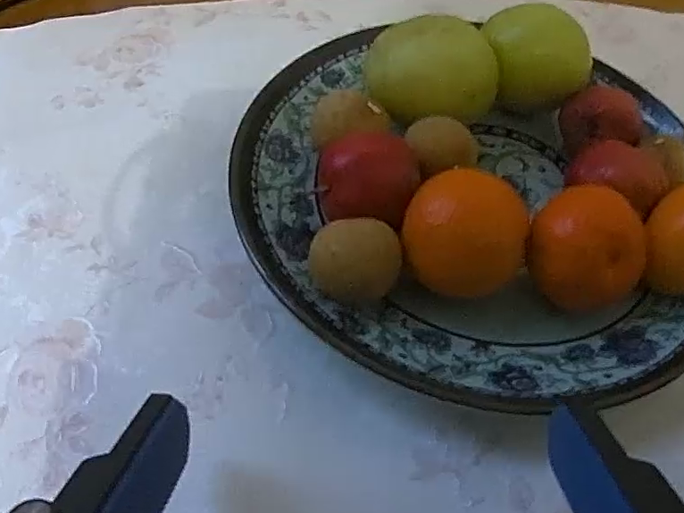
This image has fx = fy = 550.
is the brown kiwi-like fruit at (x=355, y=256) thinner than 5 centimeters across yes
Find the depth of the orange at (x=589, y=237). 13.3 centimeters
